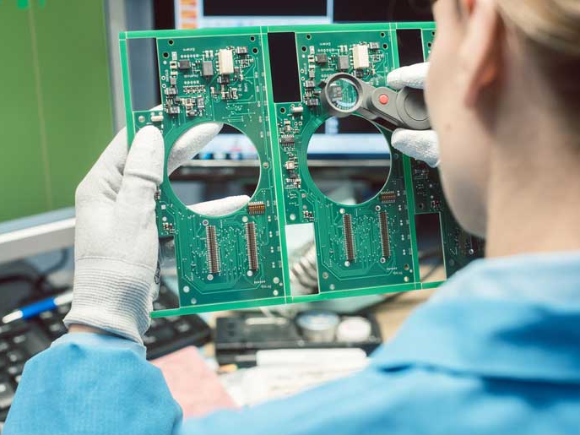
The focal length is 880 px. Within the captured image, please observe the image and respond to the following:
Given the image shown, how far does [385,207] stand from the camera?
0.91 m

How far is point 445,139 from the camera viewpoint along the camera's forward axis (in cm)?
61

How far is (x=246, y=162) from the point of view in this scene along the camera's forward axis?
120cm

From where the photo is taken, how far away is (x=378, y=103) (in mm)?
882

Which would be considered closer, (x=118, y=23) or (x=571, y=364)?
(x=571, y=364)

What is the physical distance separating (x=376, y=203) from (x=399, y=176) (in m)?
0.04

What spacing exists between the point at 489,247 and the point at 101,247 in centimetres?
37

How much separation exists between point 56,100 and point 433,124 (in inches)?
25.1

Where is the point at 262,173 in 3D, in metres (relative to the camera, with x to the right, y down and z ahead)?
(-0.03, -0.04, 0.89)

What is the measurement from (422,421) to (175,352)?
645mm

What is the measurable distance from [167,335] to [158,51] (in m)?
0.40

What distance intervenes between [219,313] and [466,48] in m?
0.75

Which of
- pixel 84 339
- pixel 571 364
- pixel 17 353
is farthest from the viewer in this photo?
pixel 17 353

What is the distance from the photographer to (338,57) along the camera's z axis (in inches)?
35.4

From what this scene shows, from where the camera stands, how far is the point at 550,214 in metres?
0.54

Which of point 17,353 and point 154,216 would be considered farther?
point 17,353

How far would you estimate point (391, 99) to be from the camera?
88 centimetres

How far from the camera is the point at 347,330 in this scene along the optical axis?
1142 millimetres

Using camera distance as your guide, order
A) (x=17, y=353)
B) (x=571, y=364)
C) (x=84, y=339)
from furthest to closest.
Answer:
(x=17, y=353)
(x=84, y=339)
(x=571, y=364)

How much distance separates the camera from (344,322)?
116 cm

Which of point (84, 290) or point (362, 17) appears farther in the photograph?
point (362, 17)

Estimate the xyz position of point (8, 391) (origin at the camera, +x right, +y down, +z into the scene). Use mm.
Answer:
(-317, 195, 996)

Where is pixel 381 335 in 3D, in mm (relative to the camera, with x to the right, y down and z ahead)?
(118, 153, 1141)
